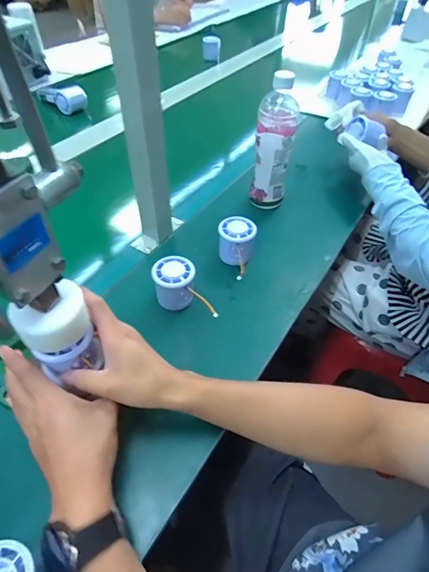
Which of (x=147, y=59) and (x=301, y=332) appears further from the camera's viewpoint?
(x=301, y=332)

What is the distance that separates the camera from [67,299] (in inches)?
12.76

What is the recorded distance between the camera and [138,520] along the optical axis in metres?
0.351

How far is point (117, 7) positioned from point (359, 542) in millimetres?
664

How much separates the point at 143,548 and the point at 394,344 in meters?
0.579

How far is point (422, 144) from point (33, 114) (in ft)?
2.417

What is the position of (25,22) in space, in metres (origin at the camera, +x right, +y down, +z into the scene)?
(-0.500, -0.696, 0.955)

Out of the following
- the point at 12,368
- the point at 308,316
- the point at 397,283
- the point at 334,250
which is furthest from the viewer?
the point at 308,316

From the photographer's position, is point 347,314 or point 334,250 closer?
point 334,250

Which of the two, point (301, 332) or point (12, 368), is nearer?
point (12, 368)

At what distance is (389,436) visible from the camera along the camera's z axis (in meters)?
0.346

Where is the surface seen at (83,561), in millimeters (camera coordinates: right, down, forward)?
(-99, 207, 272)

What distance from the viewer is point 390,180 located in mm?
602

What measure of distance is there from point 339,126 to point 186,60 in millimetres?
1120

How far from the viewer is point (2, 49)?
0.239m

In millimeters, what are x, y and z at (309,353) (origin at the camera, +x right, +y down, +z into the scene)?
(275, 195, 1044)

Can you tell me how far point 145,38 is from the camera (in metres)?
0.396

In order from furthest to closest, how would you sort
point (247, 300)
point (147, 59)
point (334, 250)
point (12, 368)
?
1. point (334, 250)
2. point (247, 300)
3. point (147, 59)
4. point (12, 368)

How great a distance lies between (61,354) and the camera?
34.5 centimetres

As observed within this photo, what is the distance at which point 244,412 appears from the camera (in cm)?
36.1

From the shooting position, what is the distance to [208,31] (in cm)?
150.3

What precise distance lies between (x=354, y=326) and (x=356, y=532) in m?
0.397

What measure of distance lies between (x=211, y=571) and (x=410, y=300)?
66.4 cm
